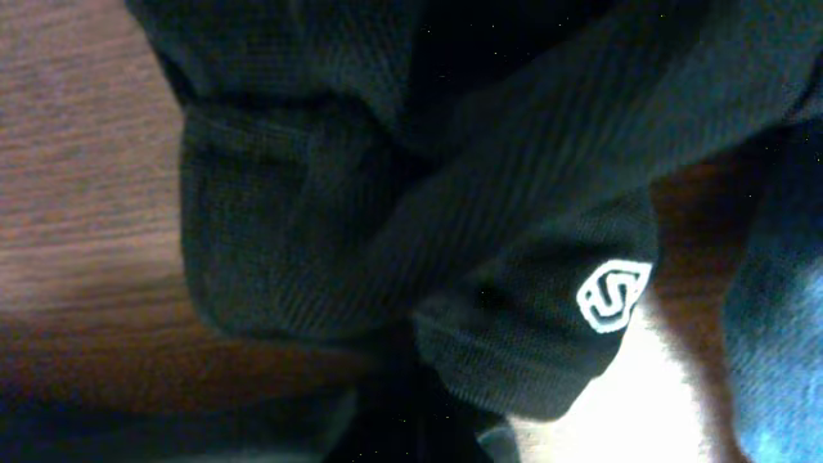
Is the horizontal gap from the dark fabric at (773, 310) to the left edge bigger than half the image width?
yes
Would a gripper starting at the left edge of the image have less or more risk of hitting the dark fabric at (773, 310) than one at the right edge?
less
